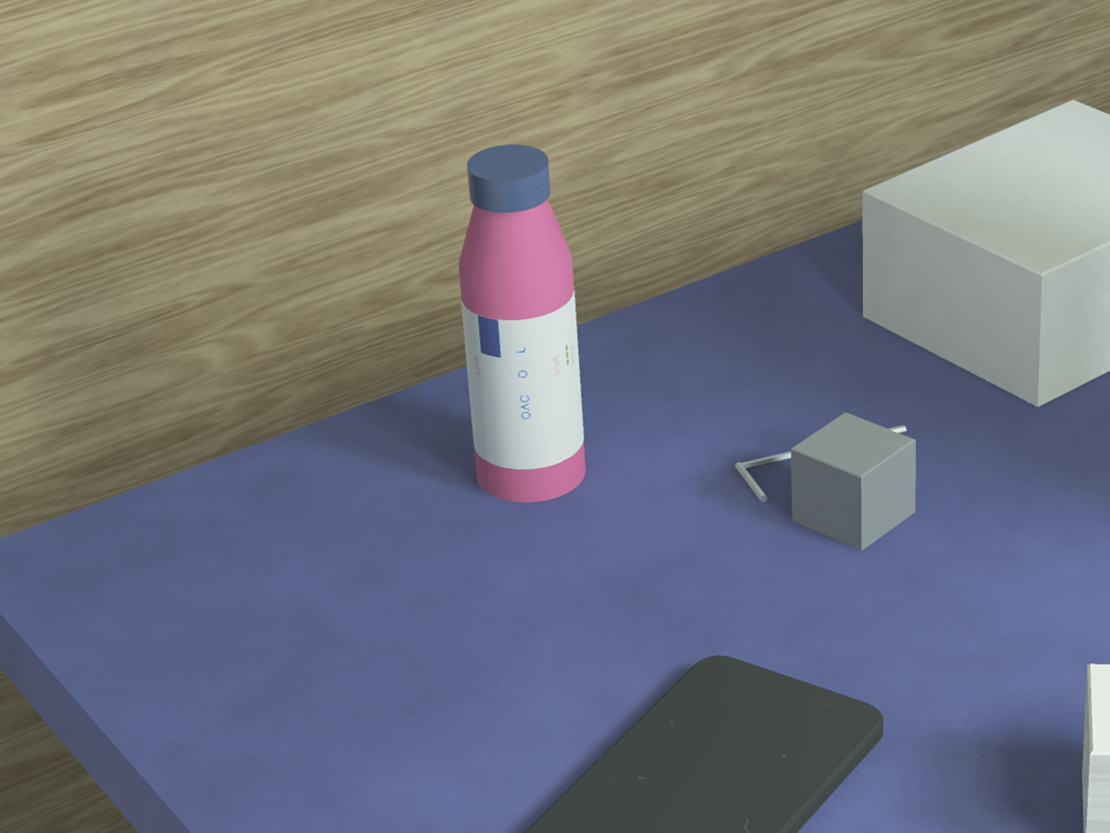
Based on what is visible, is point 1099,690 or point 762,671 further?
point 762,671

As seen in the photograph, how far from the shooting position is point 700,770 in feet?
3.10

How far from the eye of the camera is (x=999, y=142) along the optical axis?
1.21 metres

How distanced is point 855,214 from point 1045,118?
1.684 feet

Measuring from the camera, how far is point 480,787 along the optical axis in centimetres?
95.8

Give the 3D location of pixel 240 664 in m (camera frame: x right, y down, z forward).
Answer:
(-0.112, 0.088, 1.026)

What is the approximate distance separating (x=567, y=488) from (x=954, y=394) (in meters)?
0.17

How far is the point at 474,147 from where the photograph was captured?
1561mm

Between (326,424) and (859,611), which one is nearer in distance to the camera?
(859,611)

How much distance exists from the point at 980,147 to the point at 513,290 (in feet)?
0.83

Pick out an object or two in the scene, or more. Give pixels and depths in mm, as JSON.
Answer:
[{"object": "cube", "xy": [853, 480], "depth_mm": 1050}]

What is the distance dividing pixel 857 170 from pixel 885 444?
683 mm

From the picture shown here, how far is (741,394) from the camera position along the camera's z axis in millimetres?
1164

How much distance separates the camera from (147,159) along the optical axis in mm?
1452

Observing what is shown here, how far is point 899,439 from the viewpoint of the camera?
106.6 centimetres

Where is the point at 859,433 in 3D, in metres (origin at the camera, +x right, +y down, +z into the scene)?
(0.113, 0.006, 1.071)

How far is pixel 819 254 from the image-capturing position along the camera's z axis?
1.26 metres
